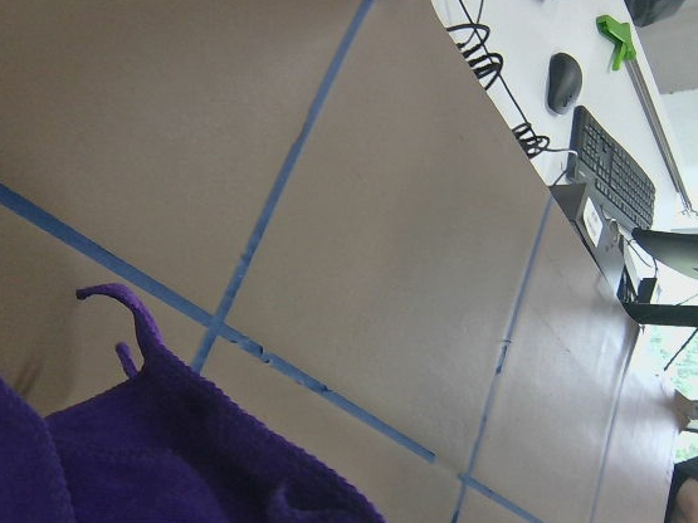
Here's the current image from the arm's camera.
Which is farther from the spot the photo was taken from, the surface at 125,113 or the surface at 276,296? Answer in a sentence.
Answer:
My answer is the surface at 276,296.
I need to know which of the surface at 333,420 and the surface at 626,143 is farther from the camera. Answer in a sentence.
Answer:
The more distant is the surface at 626,143.
Estimate the true distance between the surface at 626,143 and the surface at 93,247. Tell me briefly.
Answer:
Around 1255 mm.
Say which is more distant from the camera: the surface at 428,196 or the surface at 93,247. Answer in a sentence.
Answer:
I'd go with the surface at 428,196.
Depth of the surface at 224,182 from the viewer? Answer in a sentence.
Answer:
The camera is 428 mm from the surface at 224,182.
What's the length of the vector from the surface at 125,113 to the surface at 428,196? Tell me briefly.
Answer:
roughly 330 mm
